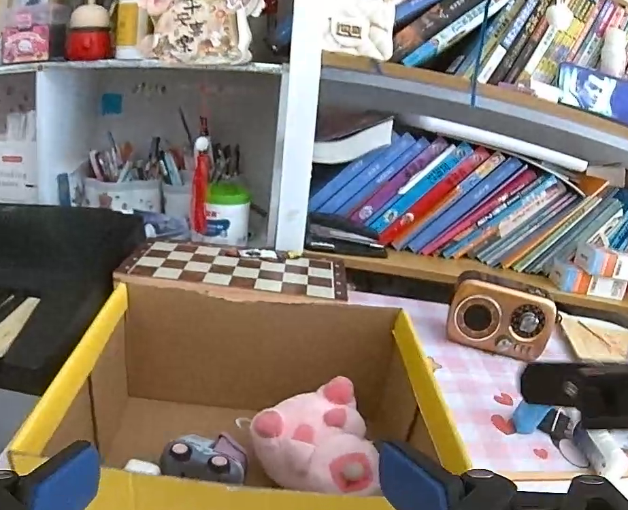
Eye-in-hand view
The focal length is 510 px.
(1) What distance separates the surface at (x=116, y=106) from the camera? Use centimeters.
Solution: roughly 92 cm
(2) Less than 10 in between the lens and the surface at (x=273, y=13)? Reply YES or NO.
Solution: NO
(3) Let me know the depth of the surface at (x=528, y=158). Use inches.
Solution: roughly 30 in
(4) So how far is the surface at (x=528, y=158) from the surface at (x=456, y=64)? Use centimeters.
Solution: roughly 18 cm
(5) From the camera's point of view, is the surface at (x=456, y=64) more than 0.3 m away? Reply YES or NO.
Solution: YES
